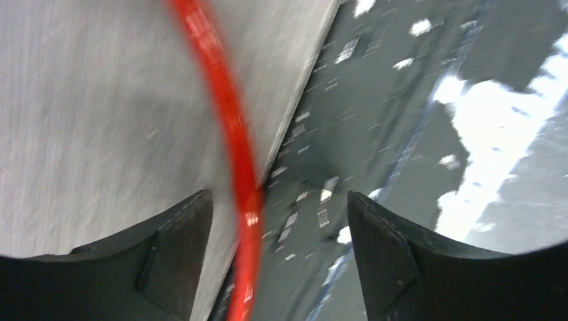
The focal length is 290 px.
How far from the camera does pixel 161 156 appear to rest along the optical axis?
0.138 m

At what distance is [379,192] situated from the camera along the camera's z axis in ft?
0.519

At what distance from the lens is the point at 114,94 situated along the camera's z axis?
0.411 feet

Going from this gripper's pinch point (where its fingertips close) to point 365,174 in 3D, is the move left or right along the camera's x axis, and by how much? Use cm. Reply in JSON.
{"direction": "right", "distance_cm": 4.6}

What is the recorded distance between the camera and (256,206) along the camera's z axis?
0.152 metres

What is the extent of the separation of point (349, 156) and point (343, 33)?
0.193 feet

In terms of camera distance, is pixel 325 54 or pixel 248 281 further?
pixel 248 281

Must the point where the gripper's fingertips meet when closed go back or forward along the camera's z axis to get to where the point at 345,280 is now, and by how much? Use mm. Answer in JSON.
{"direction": "forward", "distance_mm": 29}

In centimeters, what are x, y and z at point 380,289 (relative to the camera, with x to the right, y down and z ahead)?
(3.5, 4.7, 10.4)

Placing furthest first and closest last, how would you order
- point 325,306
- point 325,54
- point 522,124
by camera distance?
point 325,306 > point 522,124 > point 325,54

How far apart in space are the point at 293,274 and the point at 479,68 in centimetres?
14.8

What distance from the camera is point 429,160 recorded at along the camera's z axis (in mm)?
154

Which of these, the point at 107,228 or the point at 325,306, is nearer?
the point at 107,228

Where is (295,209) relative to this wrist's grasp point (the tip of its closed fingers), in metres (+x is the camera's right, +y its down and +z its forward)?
(0.009, 0.008, 0.008)

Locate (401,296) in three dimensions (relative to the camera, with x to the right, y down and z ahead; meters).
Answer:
(0.035, 0.040, 0.086)

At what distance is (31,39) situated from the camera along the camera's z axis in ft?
0.375

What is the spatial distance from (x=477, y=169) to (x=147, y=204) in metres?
0.178

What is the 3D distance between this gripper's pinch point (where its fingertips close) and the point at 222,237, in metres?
0.040

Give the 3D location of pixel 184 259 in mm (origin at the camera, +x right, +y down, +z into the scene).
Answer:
(-38, 38, 111)

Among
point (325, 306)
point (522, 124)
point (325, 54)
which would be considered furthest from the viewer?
point (325, 306)

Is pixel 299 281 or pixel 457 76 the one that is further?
pixel 299 281

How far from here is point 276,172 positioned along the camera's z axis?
148 mm

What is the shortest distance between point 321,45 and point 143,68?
0.255 ft

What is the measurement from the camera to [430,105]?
0.142 m

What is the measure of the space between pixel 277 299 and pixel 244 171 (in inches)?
3.55

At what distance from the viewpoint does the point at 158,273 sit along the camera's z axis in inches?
3.48

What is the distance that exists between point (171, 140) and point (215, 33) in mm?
52
